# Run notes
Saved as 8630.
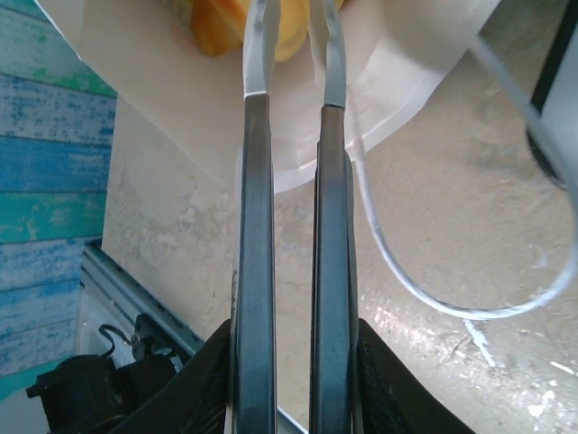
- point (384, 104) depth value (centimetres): 17.9
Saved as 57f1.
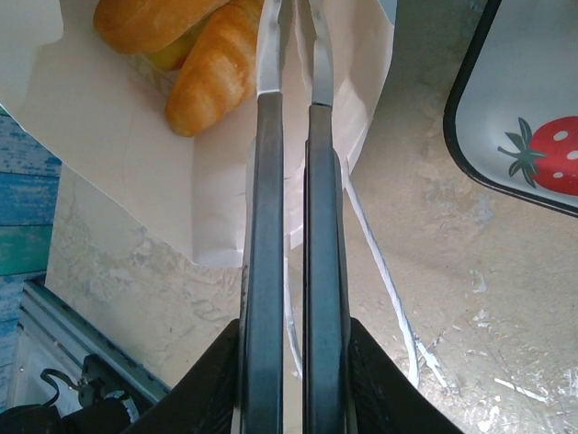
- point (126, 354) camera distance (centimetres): 42.3
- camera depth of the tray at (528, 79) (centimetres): 20.5
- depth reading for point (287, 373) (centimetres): 29.8
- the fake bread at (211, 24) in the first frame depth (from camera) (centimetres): 22.9
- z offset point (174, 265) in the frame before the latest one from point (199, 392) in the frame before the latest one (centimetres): 38.1
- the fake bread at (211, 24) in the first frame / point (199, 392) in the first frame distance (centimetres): 23.1
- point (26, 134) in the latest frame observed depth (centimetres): 52.5
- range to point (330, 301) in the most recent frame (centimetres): 8.1
